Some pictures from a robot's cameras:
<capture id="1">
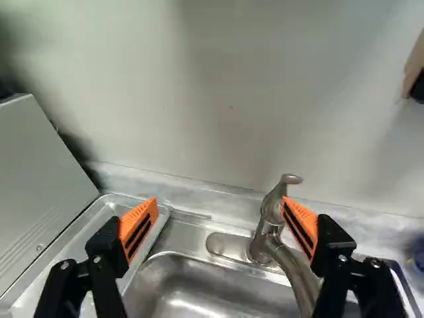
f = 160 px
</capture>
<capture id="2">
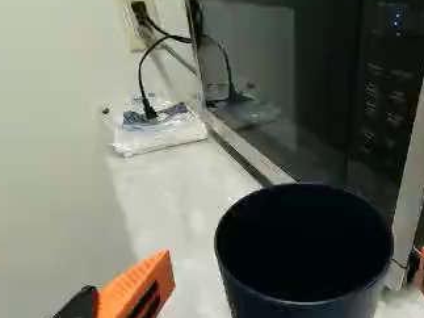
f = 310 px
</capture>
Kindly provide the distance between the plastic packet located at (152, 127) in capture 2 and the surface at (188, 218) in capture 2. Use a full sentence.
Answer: The plastic packet located at (152, 127) in capture 2 and the surface at (188, 218) in capture 2 are 25.8 centimetres apart.
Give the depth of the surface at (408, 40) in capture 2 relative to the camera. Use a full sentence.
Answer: The surface at (408, 40) in capture 2 appears at a camera distance of 18.3 centimetres.
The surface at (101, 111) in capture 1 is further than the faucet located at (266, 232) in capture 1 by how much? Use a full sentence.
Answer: The extra depth of the surface at (101, 111) in capture 1 over the faucet located at (266, 232) in capture 1 is 8.0 centimetres.
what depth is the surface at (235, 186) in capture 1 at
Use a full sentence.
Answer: Looking through the camera, the surface at (235, 186) in capture 1 is about 40.7 centimetres away.
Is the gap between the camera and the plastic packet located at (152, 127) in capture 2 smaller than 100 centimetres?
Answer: Yes.
